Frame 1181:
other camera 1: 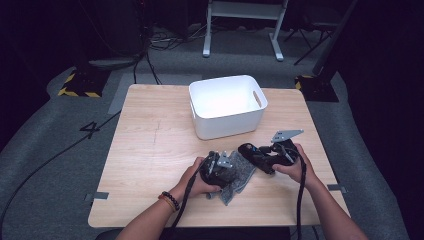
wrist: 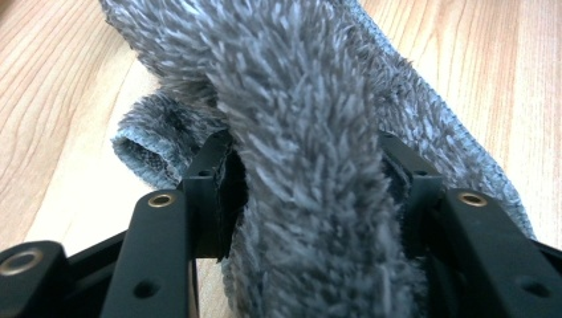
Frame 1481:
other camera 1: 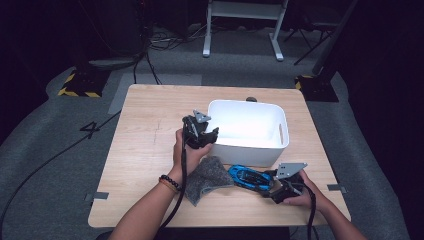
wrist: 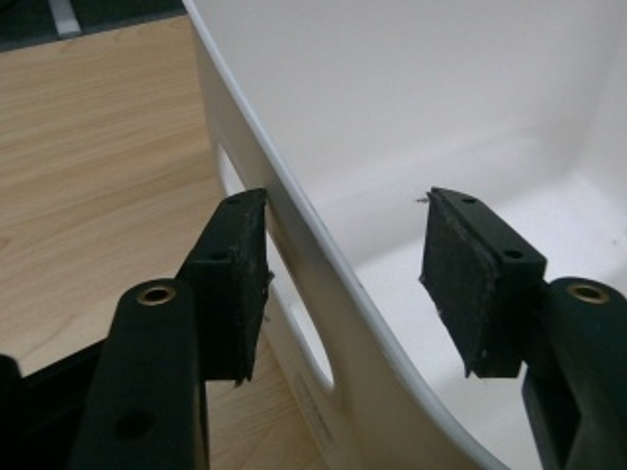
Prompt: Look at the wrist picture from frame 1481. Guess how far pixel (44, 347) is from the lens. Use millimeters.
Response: Around 205mm.

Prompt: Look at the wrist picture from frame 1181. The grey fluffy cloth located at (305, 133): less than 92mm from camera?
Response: yes

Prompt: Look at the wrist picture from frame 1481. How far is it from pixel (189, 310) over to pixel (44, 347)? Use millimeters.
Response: Straight line: 179mm.

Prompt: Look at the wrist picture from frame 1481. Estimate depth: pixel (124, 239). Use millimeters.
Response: I'd estimate 243mm.

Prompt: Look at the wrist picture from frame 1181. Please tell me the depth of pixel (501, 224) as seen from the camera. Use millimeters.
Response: That's 57mm.

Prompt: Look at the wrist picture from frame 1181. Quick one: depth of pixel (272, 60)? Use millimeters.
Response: Approximately 70mm.

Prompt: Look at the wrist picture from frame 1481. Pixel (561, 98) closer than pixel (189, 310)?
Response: no

